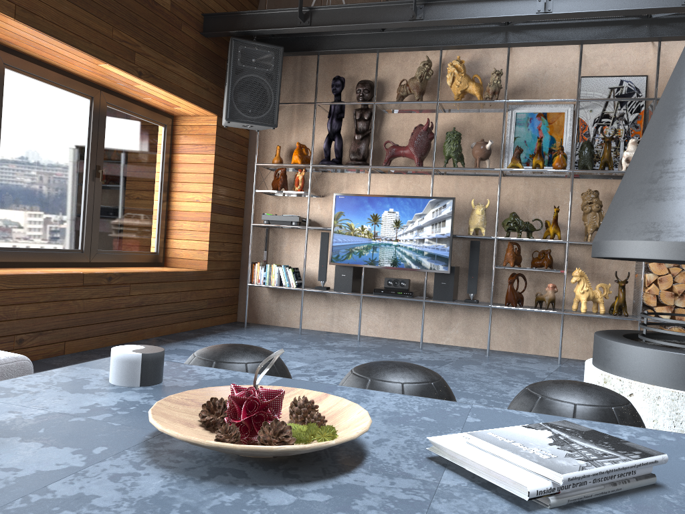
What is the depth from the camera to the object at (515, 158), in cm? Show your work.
Opposite edges: (517, 145), (517, 168)
Real size across the view ≈ 19.9 cm
Size in the image = 168 - 145 = 23 px
Focal length ≈ 590 px
Depth = focal length · real size / size in the image = 590 · 19.9 / 23 = 510.5 cm
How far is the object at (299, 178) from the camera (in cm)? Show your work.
Opposite edges: (300, 169), (298, 191)
Real size across the view ≈ 21.0 cm
Size in the image = √((300 - 298)² + (191 - 169)²) = 22 px
Depth = focal length · real size / size in the image = 590 · 21.0 / 22 = 563.2 cm
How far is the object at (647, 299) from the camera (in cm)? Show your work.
Opposite edges: (639, 299), (657, 299)
Real size across the view ≈ 14.0 cm
Size in the image = 657 - 639 = 18 px
Depth = focal length · real size / size in the image = 590 · 14.0 / 18 = 458.9 cm
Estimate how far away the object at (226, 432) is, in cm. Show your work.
Opposite edges: (215, 436), (240, 435)
Real size across the view ≈ 4.1 cm
Size in the image = √((240 - 215)² + (436 - 435)²) = 25 px
Depth = focal length · real size / size in the image = 590 · 4.1 / 25 = 96.8 cm
